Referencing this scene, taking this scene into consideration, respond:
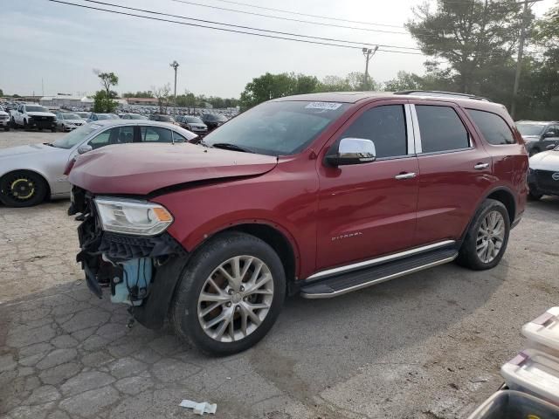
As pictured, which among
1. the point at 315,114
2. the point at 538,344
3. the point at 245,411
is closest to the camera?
the point at 538,344

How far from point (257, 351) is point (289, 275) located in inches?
23.7

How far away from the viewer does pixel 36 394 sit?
2643mm

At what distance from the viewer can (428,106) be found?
172 inches

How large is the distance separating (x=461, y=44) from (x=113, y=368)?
130 feet

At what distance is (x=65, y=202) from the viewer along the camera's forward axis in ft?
26.2

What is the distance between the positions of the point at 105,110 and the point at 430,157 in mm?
57314

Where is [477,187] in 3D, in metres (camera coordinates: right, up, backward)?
(2.07, 0.23, -4.64)

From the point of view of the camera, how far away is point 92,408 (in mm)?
2547

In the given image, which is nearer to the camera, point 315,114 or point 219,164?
point 219,164

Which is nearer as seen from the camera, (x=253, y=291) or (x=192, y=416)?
(x=192, y=416)

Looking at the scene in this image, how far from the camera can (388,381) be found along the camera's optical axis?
9.60ft

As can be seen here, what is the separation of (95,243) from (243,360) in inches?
50.9

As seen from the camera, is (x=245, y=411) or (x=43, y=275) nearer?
(x=245, y=411)

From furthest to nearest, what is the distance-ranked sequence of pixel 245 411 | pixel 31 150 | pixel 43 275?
pixel 31 150 → pixel 43 275 → pixel 245 411

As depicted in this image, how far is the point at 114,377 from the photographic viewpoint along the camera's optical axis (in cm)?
285

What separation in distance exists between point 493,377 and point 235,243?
197 cm

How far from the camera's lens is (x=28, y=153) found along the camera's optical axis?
24.3 ft

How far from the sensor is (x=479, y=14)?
36.0m

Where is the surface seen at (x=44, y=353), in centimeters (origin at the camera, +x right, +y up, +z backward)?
(-163, -100, -308)

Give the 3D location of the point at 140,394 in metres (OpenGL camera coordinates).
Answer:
(-0.84, -1.12, -2.70)

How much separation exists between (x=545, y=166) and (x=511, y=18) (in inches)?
1294

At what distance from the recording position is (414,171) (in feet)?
13.1
